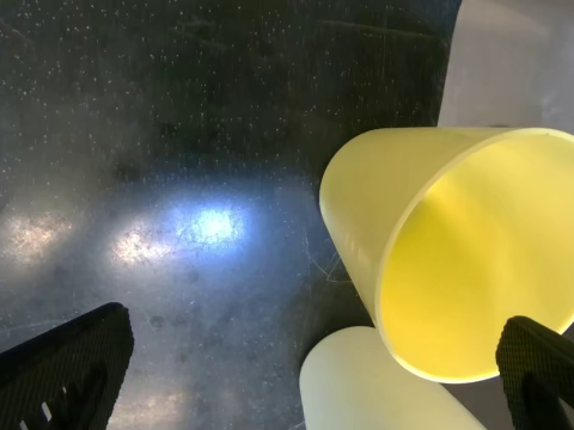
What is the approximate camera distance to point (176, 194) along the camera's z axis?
15.9 cm

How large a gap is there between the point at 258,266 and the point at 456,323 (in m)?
0.086

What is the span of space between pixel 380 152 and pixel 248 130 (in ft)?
0.191

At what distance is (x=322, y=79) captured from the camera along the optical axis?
160mm

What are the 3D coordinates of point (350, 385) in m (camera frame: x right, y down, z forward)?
(0.027, 0.072, 0.162)

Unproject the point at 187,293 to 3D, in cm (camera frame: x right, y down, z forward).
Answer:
(-4.4, 3.5, 17.3)

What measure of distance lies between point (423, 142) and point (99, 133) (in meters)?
0.114

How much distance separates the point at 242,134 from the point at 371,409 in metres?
0.119

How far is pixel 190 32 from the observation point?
14.2 cm

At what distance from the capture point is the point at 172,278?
16.9 cm

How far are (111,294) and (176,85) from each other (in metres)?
0.090

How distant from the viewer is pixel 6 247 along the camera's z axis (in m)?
0.147

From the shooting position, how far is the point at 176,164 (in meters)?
0.155

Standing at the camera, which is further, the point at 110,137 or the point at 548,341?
the point at 110,137

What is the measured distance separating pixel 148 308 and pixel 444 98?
0.164 meters

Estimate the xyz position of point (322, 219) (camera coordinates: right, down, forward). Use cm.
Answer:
(1.6, 0.2, 17.8)

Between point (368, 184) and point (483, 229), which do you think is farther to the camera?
point (483, 229)

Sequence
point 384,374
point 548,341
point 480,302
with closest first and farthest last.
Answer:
point 548,341
point 480,302
point 384,374

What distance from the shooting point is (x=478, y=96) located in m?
0.178

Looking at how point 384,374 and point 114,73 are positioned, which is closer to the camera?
point 114,73

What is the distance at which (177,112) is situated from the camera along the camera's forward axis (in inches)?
5.87

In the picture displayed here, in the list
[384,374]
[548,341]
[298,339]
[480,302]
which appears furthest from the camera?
[298,339]

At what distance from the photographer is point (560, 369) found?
0.241ft
